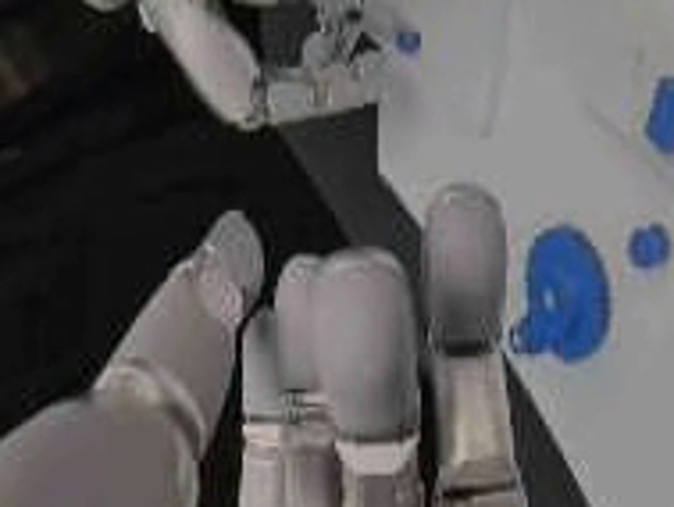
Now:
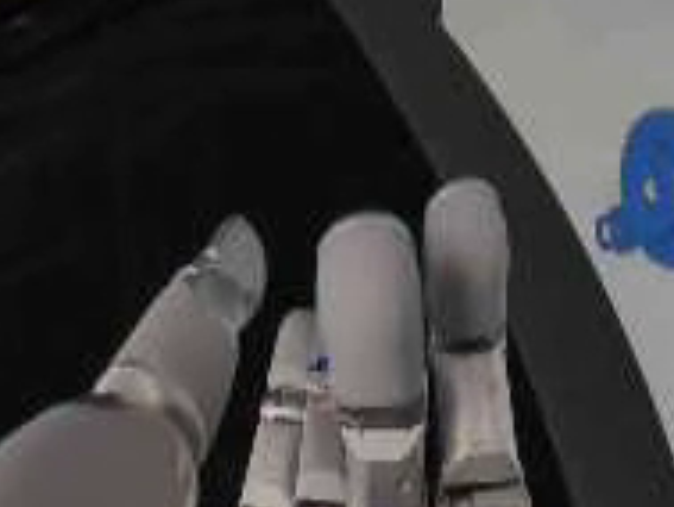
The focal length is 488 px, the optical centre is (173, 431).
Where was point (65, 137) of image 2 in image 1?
[46, 268]
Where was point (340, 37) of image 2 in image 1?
[300, 171]
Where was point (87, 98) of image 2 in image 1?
[66, 231]
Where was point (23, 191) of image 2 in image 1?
[5, 318]
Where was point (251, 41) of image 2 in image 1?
[218, 178]
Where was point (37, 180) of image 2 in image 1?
[19, 309]
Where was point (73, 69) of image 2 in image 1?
[53, 203]
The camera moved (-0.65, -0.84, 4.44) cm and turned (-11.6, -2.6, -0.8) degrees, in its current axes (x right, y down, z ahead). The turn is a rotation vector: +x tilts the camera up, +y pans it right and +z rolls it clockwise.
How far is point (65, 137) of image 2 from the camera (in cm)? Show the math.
In image 1: (46, 268)
Lens distortion: too large to triangulate
Depth by eye ≈ 103.1 cm
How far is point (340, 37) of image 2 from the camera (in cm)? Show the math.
In image 1: (300, 171)
Lens distortion: too large to triangulate
Depth by eye ≈ 85.1 cm
